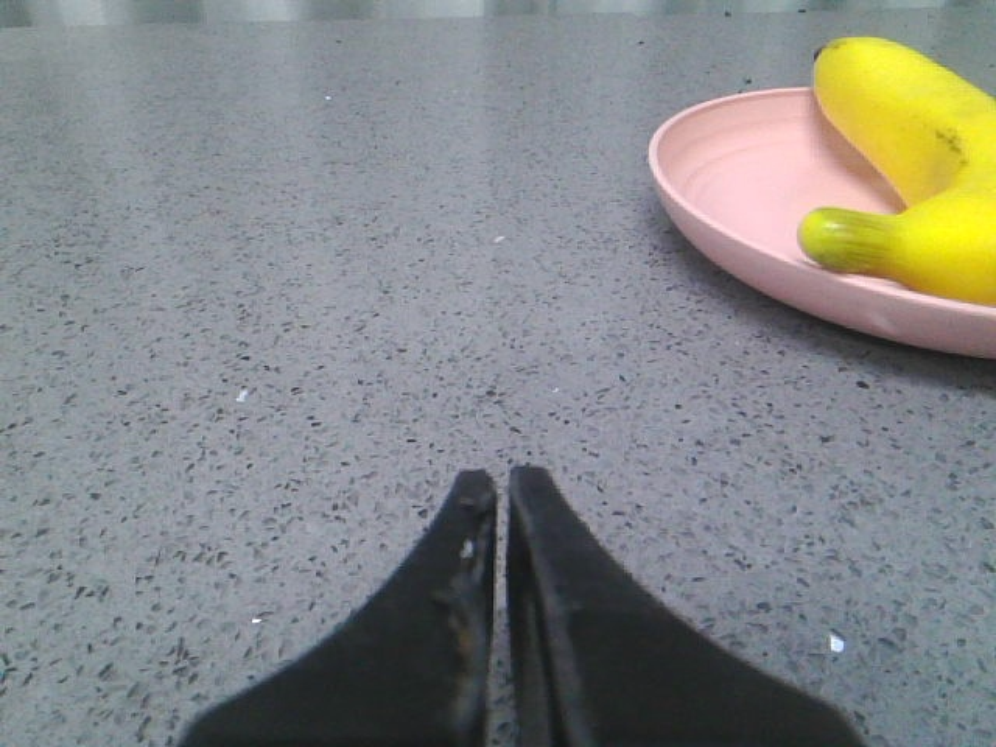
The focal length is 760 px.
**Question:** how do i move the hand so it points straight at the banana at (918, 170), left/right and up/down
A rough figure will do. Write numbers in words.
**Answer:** Fifteen centimetres to the right, three centimetres up.

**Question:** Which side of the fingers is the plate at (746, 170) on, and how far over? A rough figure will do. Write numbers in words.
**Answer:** Eleven centimetres to the right.

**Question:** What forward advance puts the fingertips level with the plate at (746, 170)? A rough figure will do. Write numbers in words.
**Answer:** Twenty-four centimetres.

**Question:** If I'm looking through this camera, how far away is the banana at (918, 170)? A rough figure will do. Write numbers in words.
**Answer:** Twenty-eight centimetres.

